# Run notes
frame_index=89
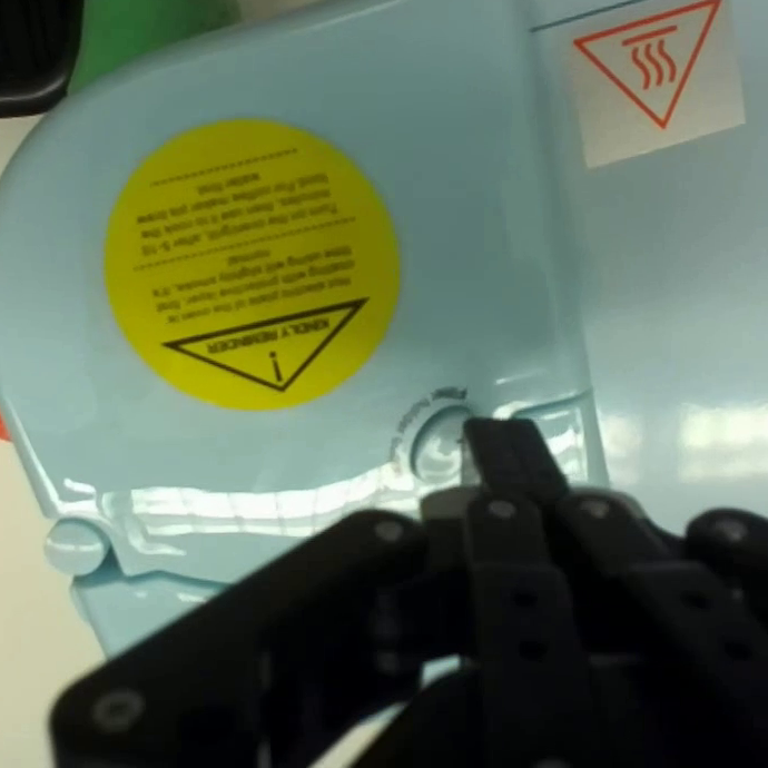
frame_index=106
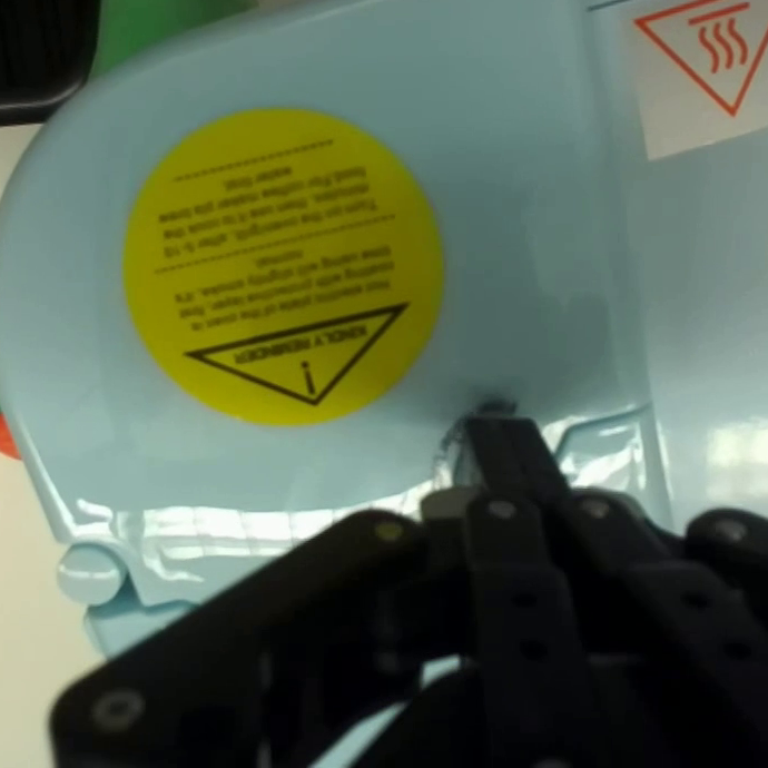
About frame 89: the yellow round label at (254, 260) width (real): 2.6 inches.
